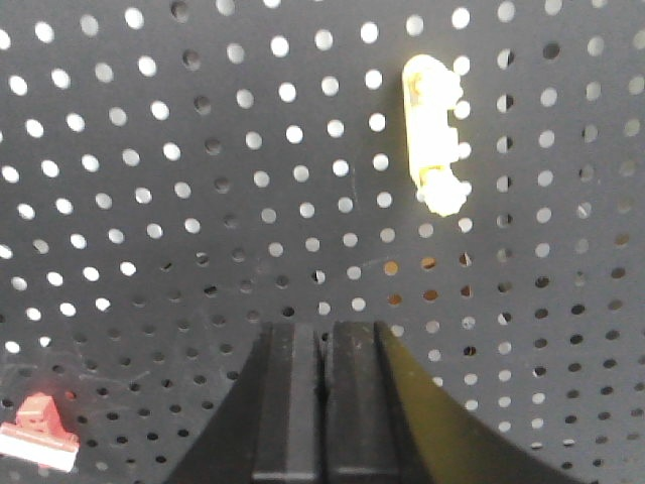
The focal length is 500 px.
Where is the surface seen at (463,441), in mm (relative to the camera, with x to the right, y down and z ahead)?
(20, 30, 70)

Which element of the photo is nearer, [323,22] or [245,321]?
[323,22]

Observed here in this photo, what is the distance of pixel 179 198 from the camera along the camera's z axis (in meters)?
0.202

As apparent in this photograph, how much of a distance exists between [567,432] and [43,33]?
0.943 feet

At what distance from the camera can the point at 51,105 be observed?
0.189 metres

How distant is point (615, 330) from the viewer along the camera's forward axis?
22.4cm

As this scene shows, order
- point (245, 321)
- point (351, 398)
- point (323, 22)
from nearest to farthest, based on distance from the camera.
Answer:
point (351, 398), point (323, 22), point (245, 321)

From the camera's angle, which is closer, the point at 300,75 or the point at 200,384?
the point at 300,75

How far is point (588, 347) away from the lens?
0.228m

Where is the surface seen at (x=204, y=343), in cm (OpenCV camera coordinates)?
(-5.5, 5.4, 23.1)

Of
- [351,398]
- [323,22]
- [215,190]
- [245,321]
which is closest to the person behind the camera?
[351,398]

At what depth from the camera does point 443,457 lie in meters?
0.066

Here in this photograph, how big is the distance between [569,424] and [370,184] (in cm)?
15.9

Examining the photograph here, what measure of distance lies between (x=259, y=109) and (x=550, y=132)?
111mm

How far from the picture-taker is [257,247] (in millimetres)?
211

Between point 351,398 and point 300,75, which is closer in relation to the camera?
point 351,398

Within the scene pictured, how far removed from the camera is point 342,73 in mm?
184

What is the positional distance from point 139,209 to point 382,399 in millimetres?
151

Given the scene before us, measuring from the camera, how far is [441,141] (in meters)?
0.180

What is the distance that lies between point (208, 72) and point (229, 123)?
2.0cm

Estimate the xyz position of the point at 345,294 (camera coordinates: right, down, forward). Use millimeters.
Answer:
(10, 30, 219)

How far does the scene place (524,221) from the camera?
20.5 cm

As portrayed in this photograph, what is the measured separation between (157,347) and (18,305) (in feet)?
0.207
